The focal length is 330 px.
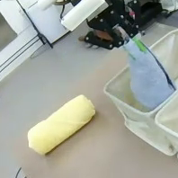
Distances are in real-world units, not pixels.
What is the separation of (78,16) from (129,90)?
40.2 cm

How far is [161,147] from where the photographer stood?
2.453 feet

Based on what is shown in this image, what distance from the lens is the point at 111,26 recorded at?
59.7 cm

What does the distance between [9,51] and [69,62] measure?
1.24 meters

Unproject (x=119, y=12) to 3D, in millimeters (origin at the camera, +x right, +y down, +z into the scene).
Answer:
(50, -139, 578)

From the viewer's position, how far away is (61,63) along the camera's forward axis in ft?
12.70

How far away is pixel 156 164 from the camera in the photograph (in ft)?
2.41

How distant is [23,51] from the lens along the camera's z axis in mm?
4629

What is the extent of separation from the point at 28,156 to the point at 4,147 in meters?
2.20

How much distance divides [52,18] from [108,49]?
1326 millimetres

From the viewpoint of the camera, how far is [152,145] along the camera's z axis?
0.79 meters

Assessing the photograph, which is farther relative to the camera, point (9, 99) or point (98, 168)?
point (9, 99)

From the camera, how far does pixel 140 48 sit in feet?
2.00

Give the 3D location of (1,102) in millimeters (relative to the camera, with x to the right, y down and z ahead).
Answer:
(-1111, 140, 4030)

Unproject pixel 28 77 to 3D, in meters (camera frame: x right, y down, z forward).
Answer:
(-0.776, -0.152, 4.119)

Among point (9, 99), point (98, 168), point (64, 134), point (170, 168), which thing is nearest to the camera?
point (170, 168)

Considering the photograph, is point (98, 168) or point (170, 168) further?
point (98, 168)

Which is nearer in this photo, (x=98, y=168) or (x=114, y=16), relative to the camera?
(x=114, y=16)

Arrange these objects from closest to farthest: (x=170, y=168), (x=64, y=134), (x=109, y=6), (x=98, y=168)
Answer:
(x=109, y=6)
(x=170, y=168)
(x=98, y=168)
(x=64, y=134)

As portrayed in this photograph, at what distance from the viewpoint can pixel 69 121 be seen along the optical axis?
98.4cm

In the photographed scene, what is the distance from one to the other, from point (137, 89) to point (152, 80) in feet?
0.15

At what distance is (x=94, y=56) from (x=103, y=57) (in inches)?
5.84

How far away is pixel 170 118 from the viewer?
2.185 ft
